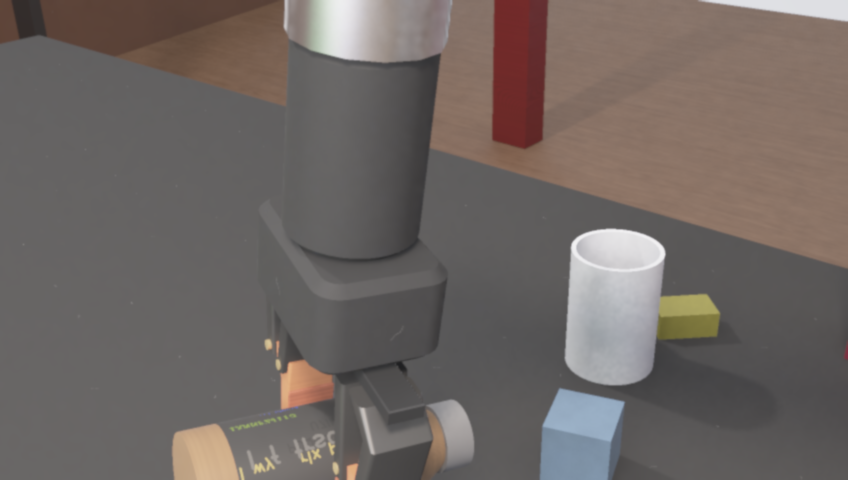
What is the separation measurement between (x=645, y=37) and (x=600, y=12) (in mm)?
547

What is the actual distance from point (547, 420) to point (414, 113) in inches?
12.90

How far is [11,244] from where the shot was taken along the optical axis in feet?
2.987

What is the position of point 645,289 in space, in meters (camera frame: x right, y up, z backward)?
(0.153, -0.034, -0.657)

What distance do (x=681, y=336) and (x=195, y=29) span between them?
457.3cm

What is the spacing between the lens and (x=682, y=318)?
0.734 m

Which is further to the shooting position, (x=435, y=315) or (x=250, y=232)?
(x=250, y=232)

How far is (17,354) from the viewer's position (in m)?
0.738

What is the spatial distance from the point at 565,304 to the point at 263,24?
14.719 ft

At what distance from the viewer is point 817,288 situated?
0.808m

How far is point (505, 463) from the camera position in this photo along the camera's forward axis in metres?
0.613

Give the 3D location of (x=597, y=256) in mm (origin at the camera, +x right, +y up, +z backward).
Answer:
(129, -12, -710)

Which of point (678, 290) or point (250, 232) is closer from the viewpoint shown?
point (678, 290)

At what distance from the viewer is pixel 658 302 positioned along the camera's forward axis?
677 mm

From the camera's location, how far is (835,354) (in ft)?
2.356

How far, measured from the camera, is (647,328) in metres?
0.675

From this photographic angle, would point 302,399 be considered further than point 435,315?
Yes

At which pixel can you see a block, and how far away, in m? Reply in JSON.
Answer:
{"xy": [687, 317], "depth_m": 0.734}
